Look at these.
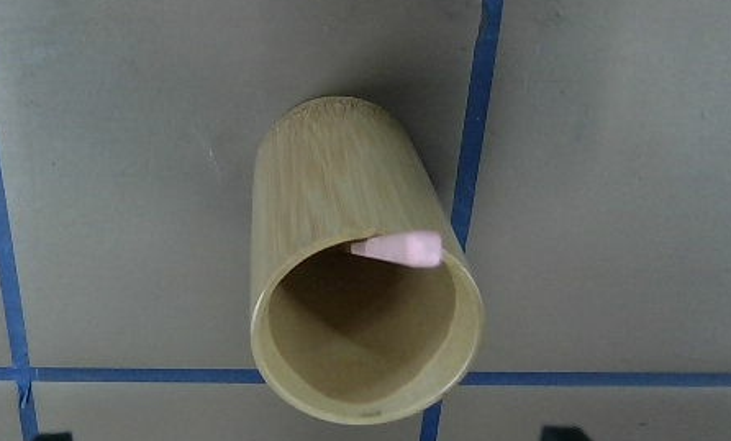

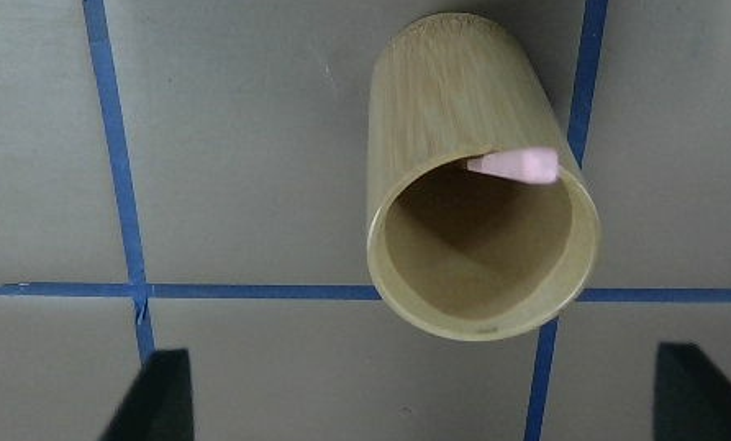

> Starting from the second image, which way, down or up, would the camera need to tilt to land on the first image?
Up.
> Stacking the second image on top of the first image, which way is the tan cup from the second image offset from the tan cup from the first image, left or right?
Right.
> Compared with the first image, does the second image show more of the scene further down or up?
Down.
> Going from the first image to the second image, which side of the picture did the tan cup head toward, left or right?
Right.
